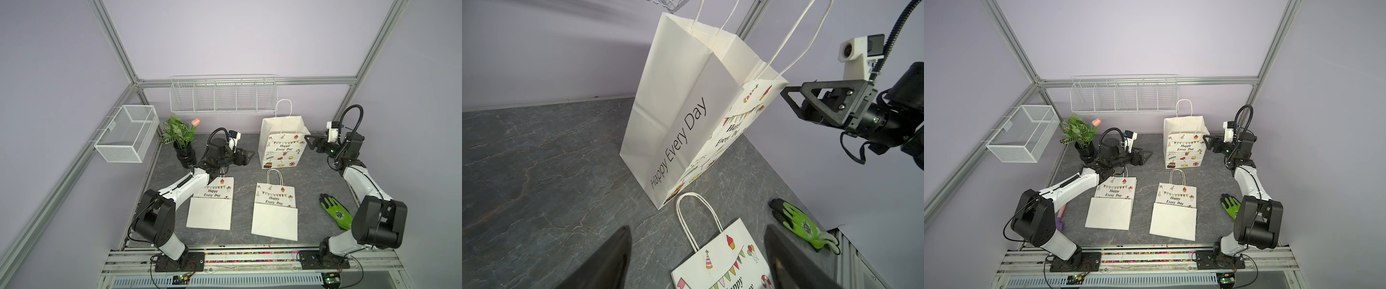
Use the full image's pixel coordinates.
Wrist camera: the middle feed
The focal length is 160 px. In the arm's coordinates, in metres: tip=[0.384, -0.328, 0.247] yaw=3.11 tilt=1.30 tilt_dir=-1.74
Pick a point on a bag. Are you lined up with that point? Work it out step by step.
Bag: pixel (687, 112)
Going straight down, the gripper lands at: (625, 286)
Gap right in the picture ~ 0.000 m
Gap up in the picture ~ 0.147 m
Picture right, in the arm's axes = (cos(yaw), sin(yaw)) = (cos(3.11), sin(3.11)) = (-1.000, 0.032)
Picture up, in the arm's axes = (-sin(yaw), cos(yaw)) = (-0.032, -1.000)
Move = gap right * picture right + gap up * picture up = 0.000 * (-1.000, 0.032) + 0.147 * (-0.032, -1.000) = (-0.005, -0.147) m
New position = tip + move = (0.384, -0.328) + (-0.005, -0.147) = (0.379, -0.475) m
Length of the move = sqrt((-0.005)**2 + (-0.147)**2) = 0.147 m
Lined up (within 0.02 m)? 0.147 >= 0.02, so no
